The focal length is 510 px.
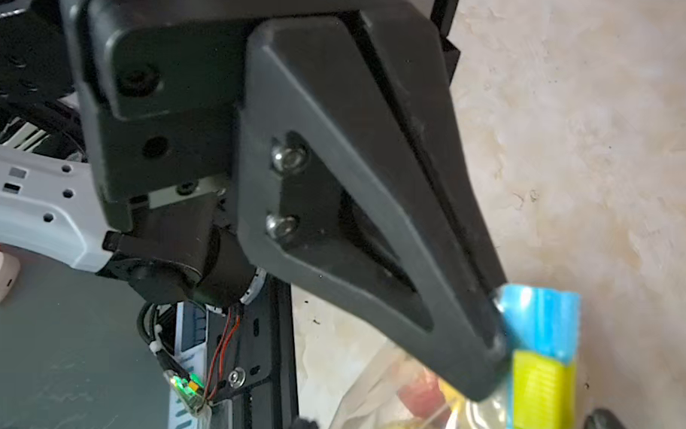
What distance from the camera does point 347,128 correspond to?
102 millimetres

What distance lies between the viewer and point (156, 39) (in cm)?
10.3

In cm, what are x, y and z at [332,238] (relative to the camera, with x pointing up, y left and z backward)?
(-0.5, 0.2, -13.9)

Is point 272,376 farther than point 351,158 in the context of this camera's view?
Yes

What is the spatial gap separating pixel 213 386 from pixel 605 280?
345 millimetres

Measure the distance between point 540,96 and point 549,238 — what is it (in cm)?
13.1

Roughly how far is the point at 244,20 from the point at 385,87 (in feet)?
0.103

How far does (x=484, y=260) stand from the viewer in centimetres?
10.1

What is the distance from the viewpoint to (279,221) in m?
0.133

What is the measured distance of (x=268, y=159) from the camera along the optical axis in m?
0.122

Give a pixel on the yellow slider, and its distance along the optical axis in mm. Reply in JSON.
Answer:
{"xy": [542, 395], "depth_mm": 88}

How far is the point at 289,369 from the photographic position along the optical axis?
0.477 metres

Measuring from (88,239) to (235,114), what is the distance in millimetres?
303

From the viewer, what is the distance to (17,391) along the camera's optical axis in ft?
2.133

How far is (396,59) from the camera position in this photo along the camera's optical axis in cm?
11.2

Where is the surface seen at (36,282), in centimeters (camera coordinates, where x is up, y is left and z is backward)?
(-6.9, 35.4, -71.4)

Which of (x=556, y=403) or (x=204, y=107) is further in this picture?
(x=204, y=107)

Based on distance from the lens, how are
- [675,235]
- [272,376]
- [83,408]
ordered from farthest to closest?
[83,408]
[272,376]
[675,235]
